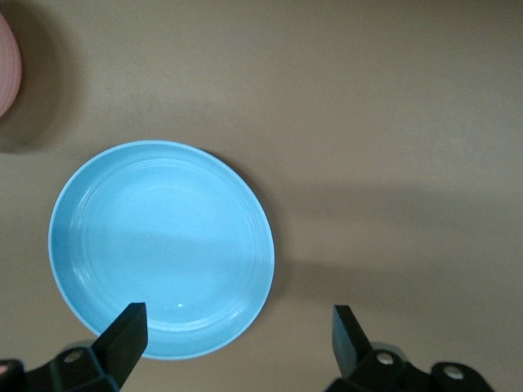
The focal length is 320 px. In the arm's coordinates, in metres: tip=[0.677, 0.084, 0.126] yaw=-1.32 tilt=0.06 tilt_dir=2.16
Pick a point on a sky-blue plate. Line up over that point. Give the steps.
Sky-blue plate: pixel (157, 226)
Where the gripper would land: (257, 247)
Error right in the image ≈ -0.092 m
Error up in the image ≈ 0.017 m
Image right, in the arm's axes = (cos(yaw), sin(yaw)) = (cos(-1.32), sin(-1.32)) = (0.248, -0.969)
Image up, in the arm's axes = (-sin(yaw), cos(yaw)) = (0.969, 0.248)
Move = error right × image right + error up × image up = -0.092 × (0.248, -0.969) + 0.017 × (0.969, 0.248) = (-0.006, 0.093) m
New position = tip + move = (0.677, 0.084) + (-0.006, 0.093) = (0.671, 0.177) m
Length of the move = √((-0.006)² + 0.093²) = 0.093 m
Lined up before moving (within 0.02 m)? 0.093 ≥ 0.02, so no
